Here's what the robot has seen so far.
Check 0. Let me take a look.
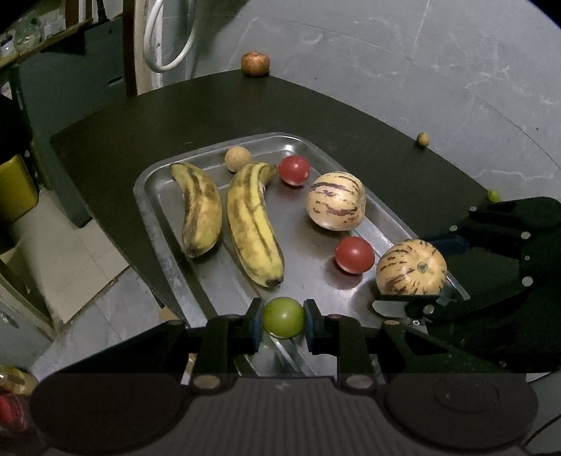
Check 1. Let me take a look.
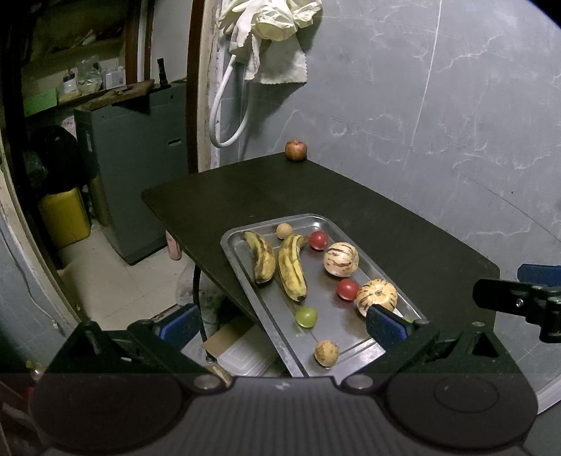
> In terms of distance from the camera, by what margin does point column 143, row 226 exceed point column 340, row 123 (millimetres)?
583
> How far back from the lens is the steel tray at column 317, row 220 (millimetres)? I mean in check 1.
478
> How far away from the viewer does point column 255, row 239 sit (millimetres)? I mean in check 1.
383
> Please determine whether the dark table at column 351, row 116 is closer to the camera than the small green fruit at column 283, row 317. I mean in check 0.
no
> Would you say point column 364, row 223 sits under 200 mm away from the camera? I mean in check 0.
no
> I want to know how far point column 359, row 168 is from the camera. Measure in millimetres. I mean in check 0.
310
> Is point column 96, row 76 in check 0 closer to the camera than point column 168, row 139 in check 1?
yes
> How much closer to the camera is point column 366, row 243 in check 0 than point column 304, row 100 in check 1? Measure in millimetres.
477
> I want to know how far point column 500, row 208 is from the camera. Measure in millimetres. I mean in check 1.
423
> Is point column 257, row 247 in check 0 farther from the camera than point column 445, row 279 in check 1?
no
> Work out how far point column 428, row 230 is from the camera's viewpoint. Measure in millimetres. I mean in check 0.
262
